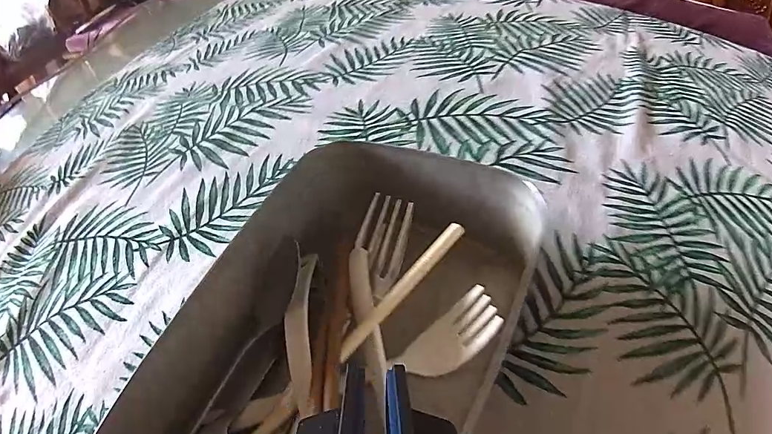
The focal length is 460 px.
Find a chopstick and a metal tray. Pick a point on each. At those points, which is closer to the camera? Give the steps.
Chopstick: pixel (449, 237), depth ≈ 20.5 cm
Metal tray: pixel (321, 204), depth ≈ 23.6 cm
Compare the depths: 20.5 < 23.6
Closer: chopstick
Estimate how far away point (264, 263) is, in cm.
21.3
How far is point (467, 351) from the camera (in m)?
0.19
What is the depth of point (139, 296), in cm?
25.5
